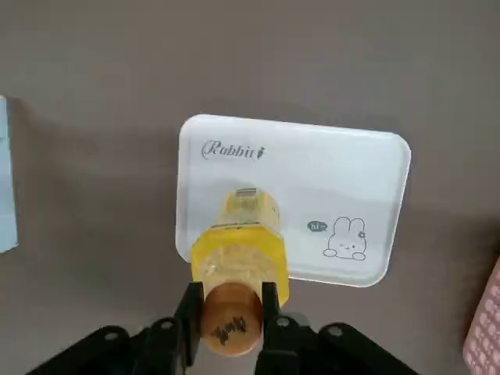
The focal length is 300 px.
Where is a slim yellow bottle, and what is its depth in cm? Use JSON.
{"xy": [240, 254], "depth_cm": 17.0}
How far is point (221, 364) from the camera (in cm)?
50.0
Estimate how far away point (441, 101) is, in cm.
37.6
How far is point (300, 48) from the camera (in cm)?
38.1
